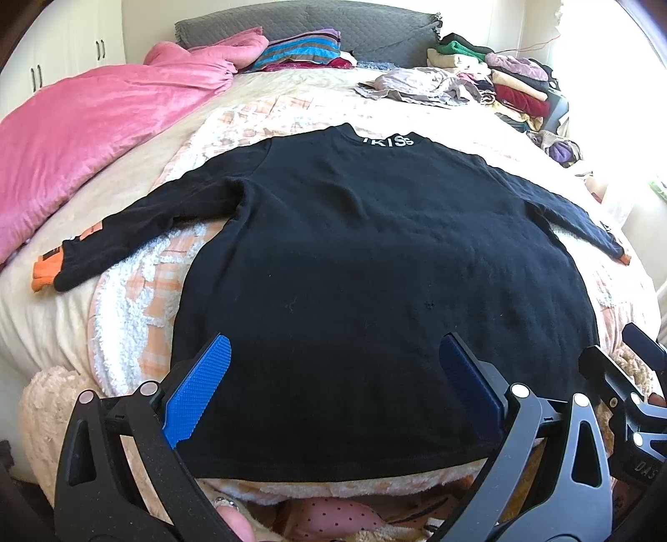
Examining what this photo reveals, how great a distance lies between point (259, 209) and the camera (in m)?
0.231

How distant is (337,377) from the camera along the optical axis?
153mm

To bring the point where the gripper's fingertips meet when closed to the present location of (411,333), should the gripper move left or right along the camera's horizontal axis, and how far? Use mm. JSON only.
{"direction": "right", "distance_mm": 56}

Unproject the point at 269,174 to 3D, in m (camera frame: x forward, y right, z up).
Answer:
(0.286, -0.076, 0.109)

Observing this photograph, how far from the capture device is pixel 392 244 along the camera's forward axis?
0.704 ft

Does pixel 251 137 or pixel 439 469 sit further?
pixel 251 137

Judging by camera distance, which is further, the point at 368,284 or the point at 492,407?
the point at 368,284

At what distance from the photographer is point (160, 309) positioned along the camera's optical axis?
0.180 metres

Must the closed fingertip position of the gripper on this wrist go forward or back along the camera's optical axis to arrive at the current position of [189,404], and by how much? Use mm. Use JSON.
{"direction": "back", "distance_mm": 61}

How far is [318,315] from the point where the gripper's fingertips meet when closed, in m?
0.045

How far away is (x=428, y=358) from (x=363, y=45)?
7.052ft

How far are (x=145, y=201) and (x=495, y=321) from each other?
1.385 feet

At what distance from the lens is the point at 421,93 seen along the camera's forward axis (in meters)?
0.706

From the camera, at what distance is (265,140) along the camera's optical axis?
0.343 m

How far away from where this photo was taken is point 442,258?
204mm

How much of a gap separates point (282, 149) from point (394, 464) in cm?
36.9

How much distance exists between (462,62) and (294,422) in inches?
79.08

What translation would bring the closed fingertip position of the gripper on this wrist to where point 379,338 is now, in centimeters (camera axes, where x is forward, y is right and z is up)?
(3.8, 3.2, -1.5)

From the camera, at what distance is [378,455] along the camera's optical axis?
126 mm

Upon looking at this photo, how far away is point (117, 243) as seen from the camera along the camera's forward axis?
20.9 centimetres

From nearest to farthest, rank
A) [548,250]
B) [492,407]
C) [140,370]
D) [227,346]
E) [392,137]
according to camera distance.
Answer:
[492,407], [227,346], [140,370], [548,250], [392,137]

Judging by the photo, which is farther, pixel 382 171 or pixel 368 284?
pixel 382 171

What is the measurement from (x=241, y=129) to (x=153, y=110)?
35.0 cm

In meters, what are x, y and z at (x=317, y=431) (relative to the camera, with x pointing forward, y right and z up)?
(0.133, -0.009, -0.101)

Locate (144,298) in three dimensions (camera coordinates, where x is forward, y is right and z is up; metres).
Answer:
(0.183, -0.169, -0.029)

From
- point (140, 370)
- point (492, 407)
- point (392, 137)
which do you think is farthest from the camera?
point (392, 137)

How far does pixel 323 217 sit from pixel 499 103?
1.828 metres
